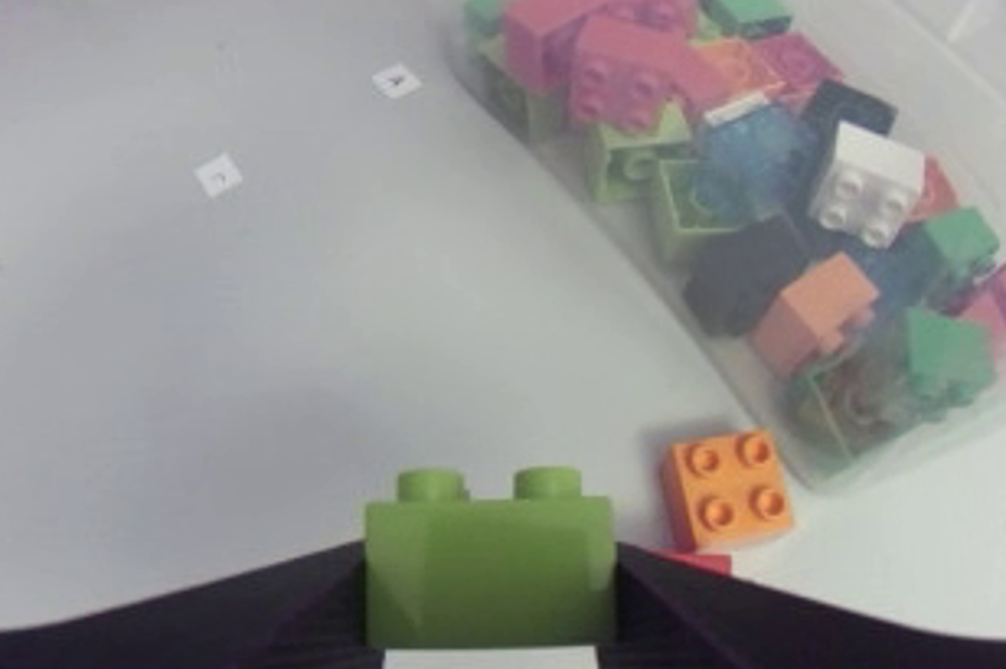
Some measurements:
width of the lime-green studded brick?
19 millimeters.

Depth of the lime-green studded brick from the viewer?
90 millimeters.

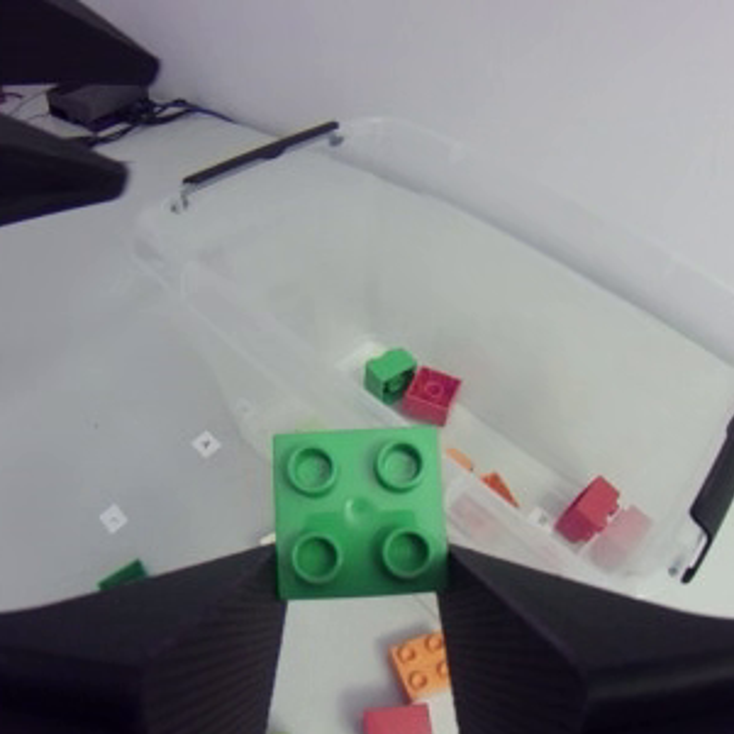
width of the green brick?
30 millimeters.

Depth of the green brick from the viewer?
97 millimeters.

